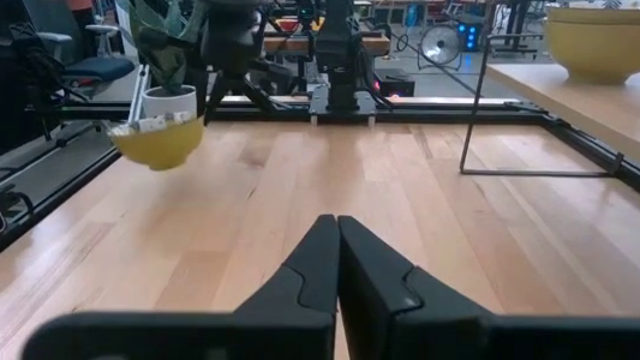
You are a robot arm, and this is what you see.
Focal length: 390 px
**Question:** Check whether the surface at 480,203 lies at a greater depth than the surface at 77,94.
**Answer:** No

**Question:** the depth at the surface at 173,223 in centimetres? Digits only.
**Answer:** 45.2

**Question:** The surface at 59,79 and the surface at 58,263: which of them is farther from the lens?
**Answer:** surface at 59,79

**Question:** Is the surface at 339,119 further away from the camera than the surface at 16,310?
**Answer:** Yes

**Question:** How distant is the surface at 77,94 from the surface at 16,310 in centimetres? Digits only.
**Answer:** 60.7

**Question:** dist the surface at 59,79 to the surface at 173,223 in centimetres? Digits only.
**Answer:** 53.5

